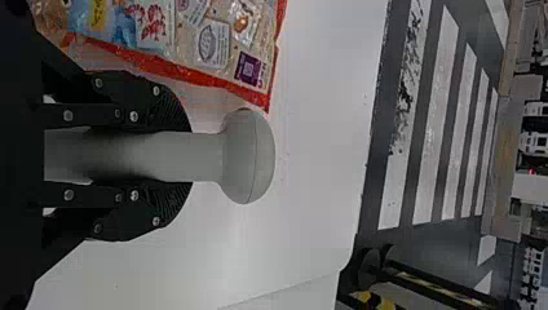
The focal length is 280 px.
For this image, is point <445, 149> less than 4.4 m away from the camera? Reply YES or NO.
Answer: YES
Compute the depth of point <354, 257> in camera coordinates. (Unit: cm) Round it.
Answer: Its depth is about 205 cm.
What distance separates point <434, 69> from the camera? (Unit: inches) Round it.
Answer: Depth: 109 in.
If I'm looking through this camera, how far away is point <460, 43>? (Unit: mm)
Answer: Its depth is about 3288 mm.
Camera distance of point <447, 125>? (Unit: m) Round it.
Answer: Roughly 3.22 m from the viewpoint.
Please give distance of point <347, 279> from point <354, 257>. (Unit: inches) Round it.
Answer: It's about 6 in.
